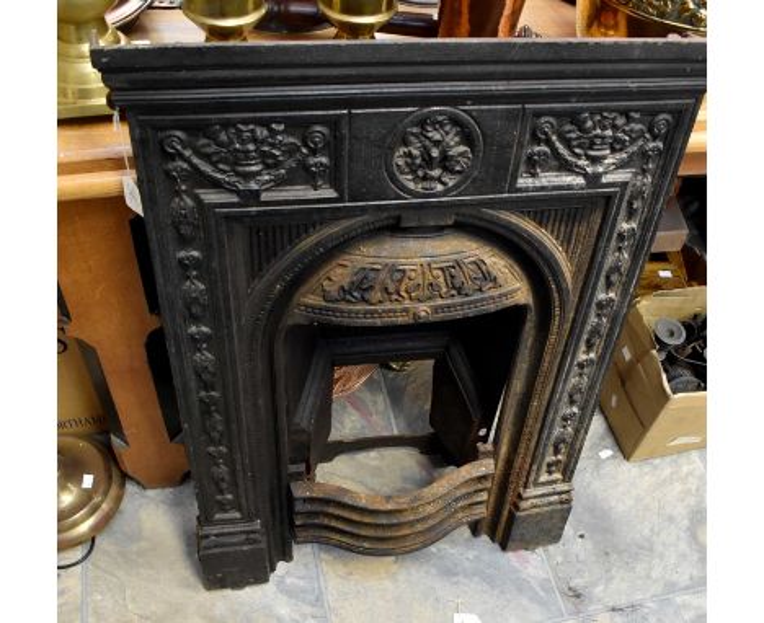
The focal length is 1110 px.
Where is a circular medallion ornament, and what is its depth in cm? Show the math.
Pixel: (435, 152)
Opposite edges: (392, 181), (475, 124)
Span in pixels = sqrt((475 - 392)^2 + (181 - 124)^2) = 101 px
Real span: about 13.6 cm
Depth = focal length * real span / span in pixels = 1110 * 13.6 / 101 = 149.5 cm
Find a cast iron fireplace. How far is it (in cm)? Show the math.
Pixel: (397, 265)
Opposite edges: (191, 450), (701, 44)
Span in pixels = sqrt((701 - 191)^2 + (450 - 44)^2) = 652 px
Real span: about 93.5 cm
Depth = focal length * real span / span in pixels = 1110 * 93.5 / 652 = 159.2 cm
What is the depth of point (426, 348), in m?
2.019
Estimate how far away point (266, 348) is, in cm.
168.1
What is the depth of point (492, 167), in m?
1.516
